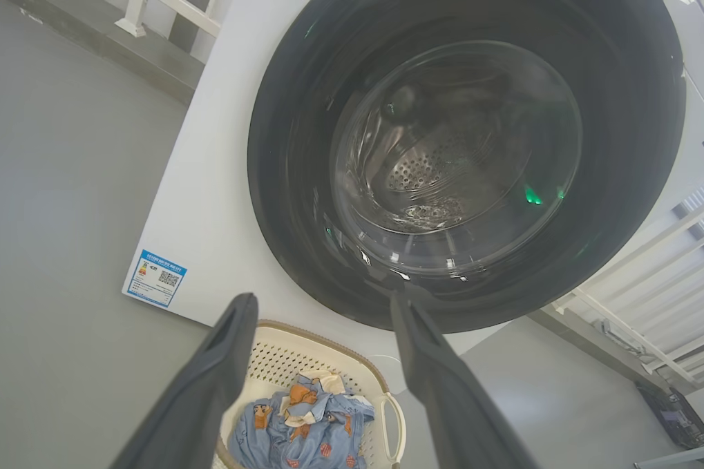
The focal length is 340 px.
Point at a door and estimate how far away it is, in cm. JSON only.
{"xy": [306, 228], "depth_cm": 42.2}
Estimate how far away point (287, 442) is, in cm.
48.1
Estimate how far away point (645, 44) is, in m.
0.30
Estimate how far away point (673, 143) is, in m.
0.34
